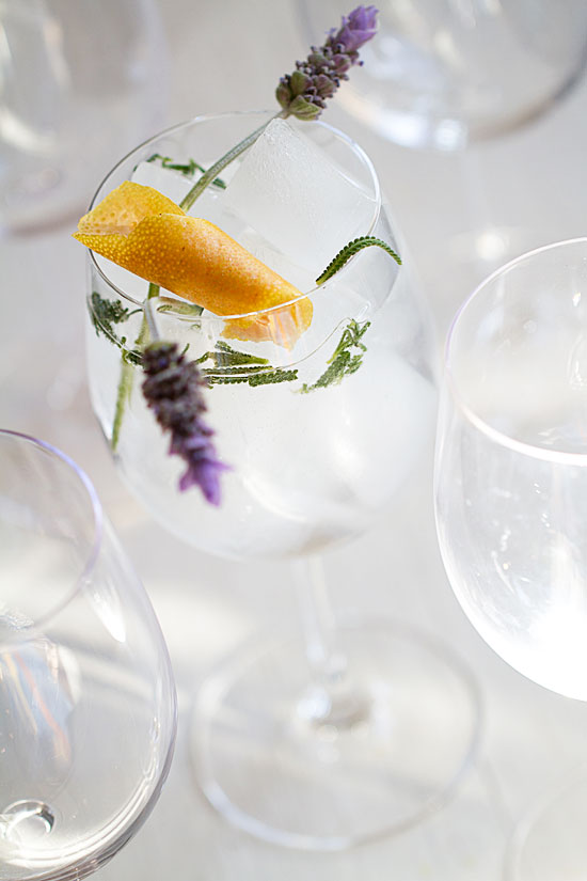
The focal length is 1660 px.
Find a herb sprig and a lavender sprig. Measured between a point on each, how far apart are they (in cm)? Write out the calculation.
Herb sprig: at (240, 367), depth: about 34.4 cm
Lavender sprig: at (306, 85), depth: about 35.4 cm
Gap across the image: about 6.2 cm
Depth gap = 35.4 - 34.4 = 1.0 cm
Straight-line distance = sqrt(gap across the image^2 + depth gap^2) = sqrt(6.2^2 + 1.0^2) = 6.3 cm
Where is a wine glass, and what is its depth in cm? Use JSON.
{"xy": [296, 482], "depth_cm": 36.4}
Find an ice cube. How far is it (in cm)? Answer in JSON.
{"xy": [299, 198], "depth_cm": 36.4}
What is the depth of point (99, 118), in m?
0.573
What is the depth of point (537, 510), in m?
0.324
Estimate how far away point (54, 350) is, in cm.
63.6
